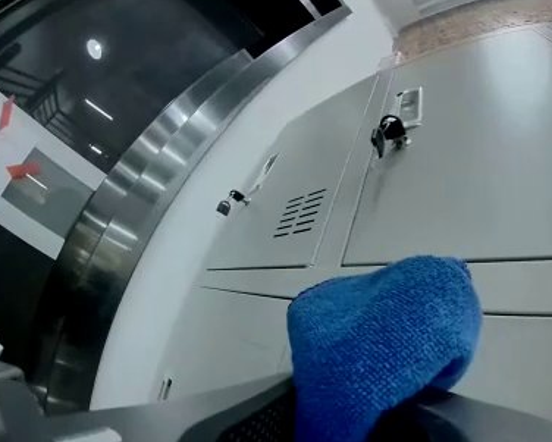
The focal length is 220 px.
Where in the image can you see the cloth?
(379,325)

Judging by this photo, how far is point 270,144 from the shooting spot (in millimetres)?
596

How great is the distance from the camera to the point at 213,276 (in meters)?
0.357

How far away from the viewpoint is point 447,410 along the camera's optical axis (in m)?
0.039

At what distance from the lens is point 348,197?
0.215 metres

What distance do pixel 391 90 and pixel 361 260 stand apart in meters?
0.304

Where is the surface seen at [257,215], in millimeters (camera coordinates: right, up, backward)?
(-29, 9, -360)

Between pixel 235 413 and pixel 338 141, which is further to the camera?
pixel 338 141

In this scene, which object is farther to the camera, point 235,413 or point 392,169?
point 392,169

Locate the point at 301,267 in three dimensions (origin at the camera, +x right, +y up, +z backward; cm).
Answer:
(2.3, -4.4, -20.5)

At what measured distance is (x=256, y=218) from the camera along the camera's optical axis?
1.179 ft

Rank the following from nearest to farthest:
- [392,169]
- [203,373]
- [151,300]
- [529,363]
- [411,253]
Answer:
[529,363]
[411,253]
[392,169]
[203,373]
[151,300]

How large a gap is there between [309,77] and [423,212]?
0.835 m

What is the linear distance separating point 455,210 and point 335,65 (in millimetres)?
1089

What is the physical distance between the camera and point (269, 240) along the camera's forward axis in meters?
0.283

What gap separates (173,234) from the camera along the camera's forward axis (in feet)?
1.407

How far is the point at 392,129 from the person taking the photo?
7.52 inches

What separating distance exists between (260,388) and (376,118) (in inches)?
12.78
